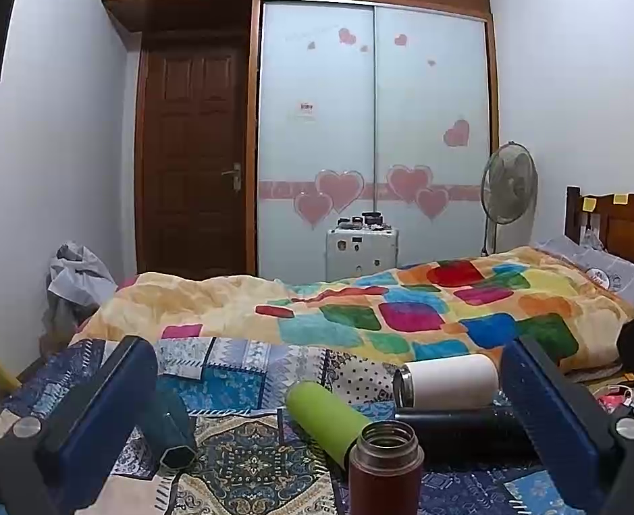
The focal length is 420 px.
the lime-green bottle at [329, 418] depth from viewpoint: 46.7 centimeters
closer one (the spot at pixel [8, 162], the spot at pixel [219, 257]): the spot at pixel [8, 162]
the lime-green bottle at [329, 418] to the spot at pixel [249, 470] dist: 11.6 centimeters
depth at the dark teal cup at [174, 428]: 43.8 centimeters
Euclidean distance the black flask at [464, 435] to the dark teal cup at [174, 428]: 33.3 centimeters
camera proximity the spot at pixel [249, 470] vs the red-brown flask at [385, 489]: the red-brown flask at [385, 489]
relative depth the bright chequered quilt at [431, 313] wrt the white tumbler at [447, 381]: 56.1 centimeters
